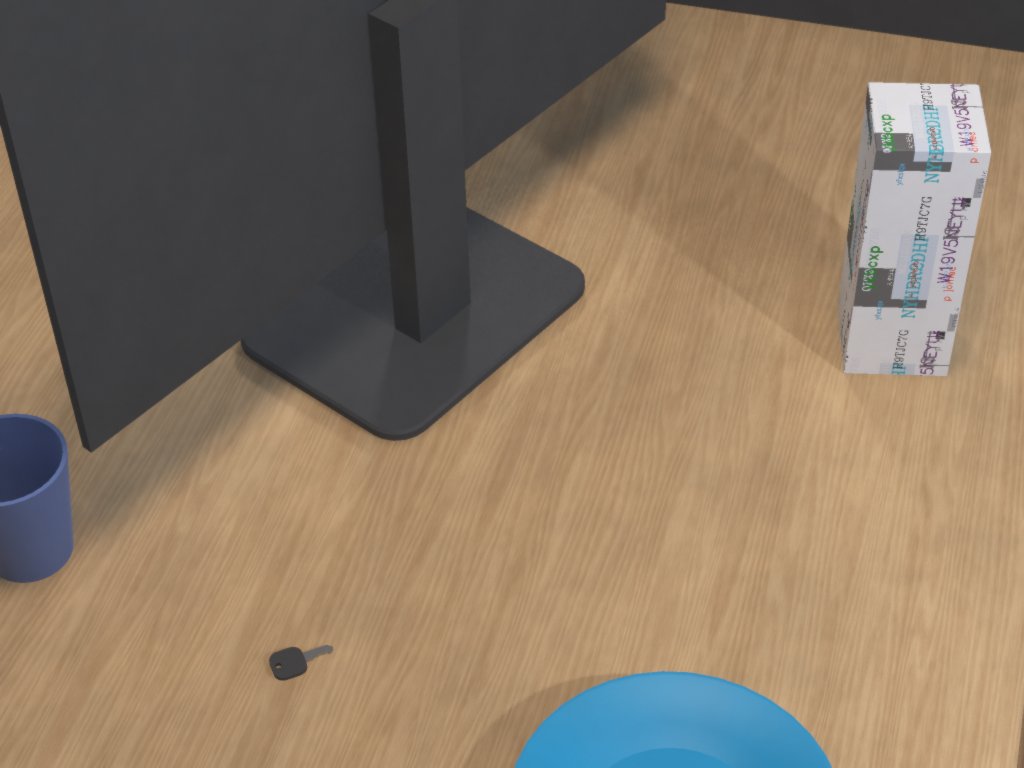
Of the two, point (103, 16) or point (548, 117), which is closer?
point (103, 16)

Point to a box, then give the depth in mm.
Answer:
(911,226), 1271 mm

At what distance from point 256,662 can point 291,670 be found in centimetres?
2.4

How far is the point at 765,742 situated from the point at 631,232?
18.89 inches

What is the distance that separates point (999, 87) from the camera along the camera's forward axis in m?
1.603

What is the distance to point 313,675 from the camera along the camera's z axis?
3.913 feet

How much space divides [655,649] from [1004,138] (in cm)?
59.2

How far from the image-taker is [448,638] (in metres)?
1.211

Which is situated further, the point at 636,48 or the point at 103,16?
the point at 636,48

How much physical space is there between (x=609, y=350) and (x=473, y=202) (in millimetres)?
196

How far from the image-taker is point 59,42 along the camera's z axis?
101.3 centimetres

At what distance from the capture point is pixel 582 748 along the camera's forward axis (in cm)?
113.7

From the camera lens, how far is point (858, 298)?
4.325 ft

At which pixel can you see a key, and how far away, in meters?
(294,661), 1.197 meters

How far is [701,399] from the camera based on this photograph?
135.4 cm

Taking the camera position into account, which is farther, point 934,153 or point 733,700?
point 934,153

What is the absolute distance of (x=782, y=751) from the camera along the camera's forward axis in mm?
1129

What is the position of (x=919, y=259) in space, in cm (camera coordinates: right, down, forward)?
(27.2, -8.3, 129.0)

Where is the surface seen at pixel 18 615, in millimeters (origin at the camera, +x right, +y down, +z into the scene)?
(-314, 147, 1230)
